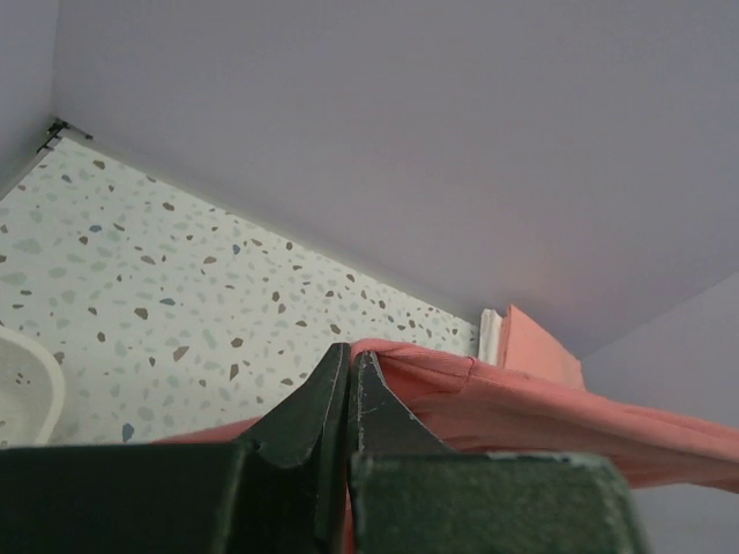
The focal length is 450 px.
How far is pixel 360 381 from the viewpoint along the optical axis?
10.9 centimetres

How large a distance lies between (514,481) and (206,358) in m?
0.627

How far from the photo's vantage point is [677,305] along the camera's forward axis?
93.8 centimetres

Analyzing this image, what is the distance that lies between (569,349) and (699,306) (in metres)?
0.279

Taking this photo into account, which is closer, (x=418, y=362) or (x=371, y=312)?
(x=418, y=362)

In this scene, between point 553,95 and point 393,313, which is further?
point 393,313

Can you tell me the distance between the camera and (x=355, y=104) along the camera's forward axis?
0.654 metres

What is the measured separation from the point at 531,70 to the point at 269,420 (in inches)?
25.59

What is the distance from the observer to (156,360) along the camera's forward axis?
566 millimetres

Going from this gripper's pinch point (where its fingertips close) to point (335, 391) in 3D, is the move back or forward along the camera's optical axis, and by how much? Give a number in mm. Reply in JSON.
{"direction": "back", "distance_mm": 47}

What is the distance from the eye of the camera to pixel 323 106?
0.660m

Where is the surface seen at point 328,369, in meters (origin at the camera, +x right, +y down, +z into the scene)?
(-0.013, 0.023, 0.117)

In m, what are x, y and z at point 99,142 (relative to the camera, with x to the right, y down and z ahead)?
(-0.443, -0.221, 0.712)

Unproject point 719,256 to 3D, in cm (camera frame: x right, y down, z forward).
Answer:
(64.3, -4.5, 83.4)

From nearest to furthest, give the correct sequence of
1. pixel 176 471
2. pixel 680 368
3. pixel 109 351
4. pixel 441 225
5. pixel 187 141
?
pixel 176 471 < pixel 109 351 < pixel 187 141 < pixel 441 225 < pixel 680 368

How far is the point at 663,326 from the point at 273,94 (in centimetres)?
90.4

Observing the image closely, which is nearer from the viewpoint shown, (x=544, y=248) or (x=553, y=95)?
(x=553, y=95)

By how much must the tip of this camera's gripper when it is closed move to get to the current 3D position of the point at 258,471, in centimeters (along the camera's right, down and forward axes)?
(-0.2, -0.8, -10.9)

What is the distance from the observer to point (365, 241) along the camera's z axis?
2.790ft

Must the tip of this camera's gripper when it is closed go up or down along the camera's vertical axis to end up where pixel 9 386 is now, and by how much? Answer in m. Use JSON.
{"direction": "down", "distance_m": 0.083}

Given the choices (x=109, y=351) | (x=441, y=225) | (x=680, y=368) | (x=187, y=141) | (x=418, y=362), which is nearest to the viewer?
(x=418, y=362)

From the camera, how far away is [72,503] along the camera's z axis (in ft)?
0.100

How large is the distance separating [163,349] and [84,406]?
110mm

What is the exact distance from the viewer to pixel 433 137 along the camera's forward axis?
68.6cm

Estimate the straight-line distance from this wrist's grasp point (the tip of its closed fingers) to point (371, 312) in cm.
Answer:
67.8

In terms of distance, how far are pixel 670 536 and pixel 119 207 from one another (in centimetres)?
107.0

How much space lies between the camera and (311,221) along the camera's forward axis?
82.0cm
